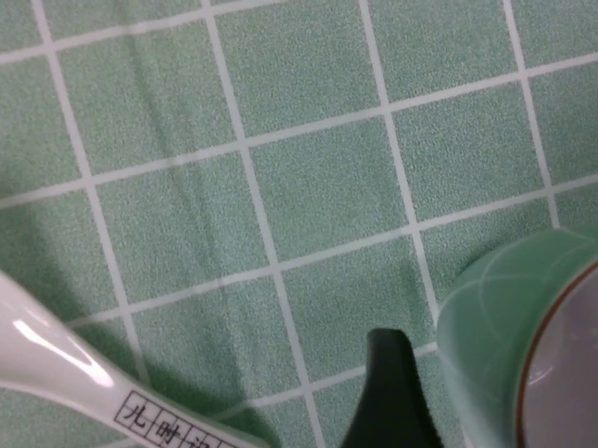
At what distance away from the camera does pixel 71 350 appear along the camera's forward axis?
15.1 cm

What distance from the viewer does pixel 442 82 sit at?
0.557 ft

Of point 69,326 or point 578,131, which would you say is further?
point 578,131

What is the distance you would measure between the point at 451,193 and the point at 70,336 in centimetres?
11.7

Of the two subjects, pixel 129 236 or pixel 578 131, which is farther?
pixel 578 131

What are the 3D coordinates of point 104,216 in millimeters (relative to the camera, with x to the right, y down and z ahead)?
(-54, -2, 156)

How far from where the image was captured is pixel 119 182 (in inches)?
6.13

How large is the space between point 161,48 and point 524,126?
0.363 feet

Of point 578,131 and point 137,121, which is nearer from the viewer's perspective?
point 137,121

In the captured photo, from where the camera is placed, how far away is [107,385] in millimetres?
152

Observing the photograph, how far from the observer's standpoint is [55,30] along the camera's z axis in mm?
152

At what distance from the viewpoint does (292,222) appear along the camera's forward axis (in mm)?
164

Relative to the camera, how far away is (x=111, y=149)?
15.5 cm

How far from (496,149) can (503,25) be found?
0.037 meters

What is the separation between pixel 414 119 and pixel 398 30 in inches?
1.04

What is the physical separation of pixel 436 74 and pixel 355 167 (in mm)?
37

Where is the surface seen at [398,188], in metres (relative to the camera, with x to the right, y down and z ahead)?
(0.030, -0.011, 0.169)

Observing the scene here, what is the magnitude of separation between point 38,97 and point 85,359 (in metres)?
0.071

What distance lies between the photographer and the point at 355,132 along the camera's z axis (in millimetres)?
166

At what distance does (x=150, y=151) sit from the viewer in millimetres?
157

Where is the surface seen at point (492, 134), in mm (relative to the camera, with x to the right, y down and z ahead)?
(59, -28, 173)
